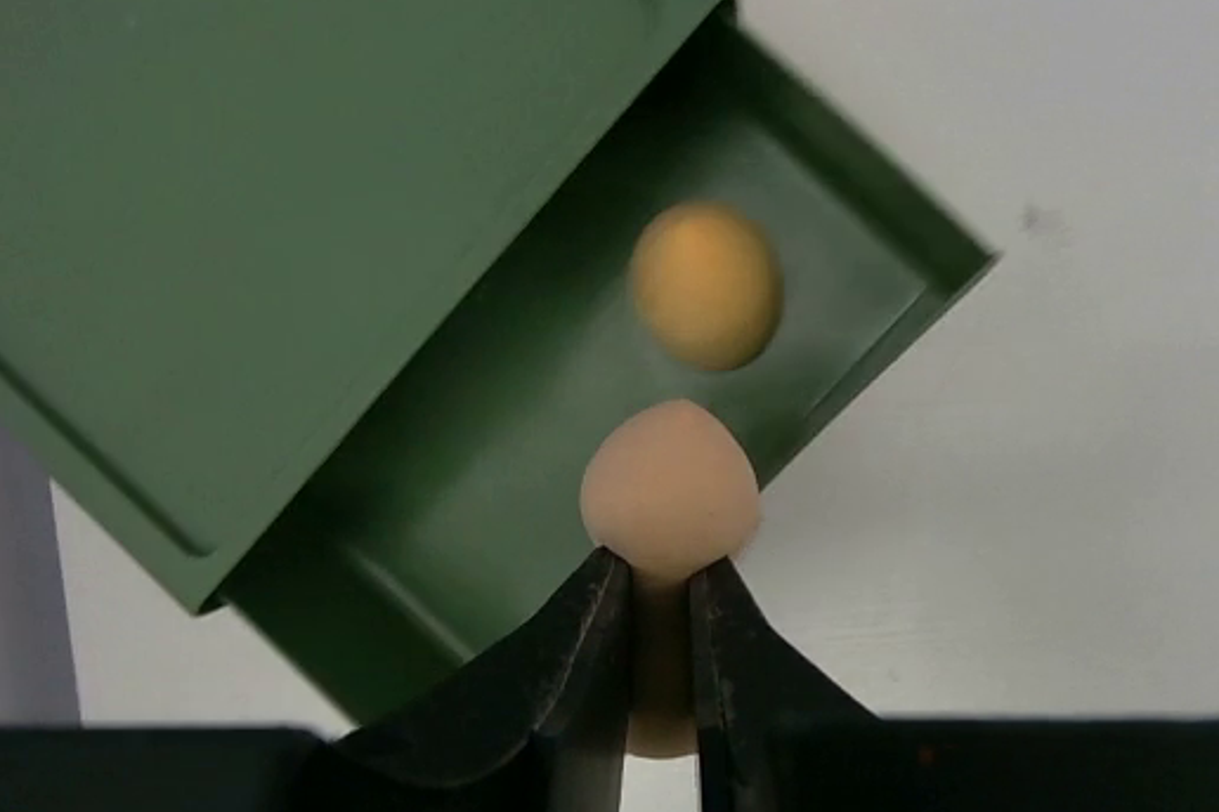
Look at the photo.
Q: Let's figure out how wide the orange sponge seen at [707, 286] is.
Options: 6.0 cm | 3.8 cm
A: 3.8 cm
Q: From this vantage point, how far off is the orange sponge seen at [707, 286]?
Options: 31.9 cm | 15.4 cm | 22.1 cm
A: 22.1 cm
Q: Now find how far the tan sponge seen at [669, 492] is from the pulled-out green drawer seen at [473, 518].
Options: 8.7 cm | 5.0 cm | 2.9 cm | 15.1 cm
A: 15.1 cm
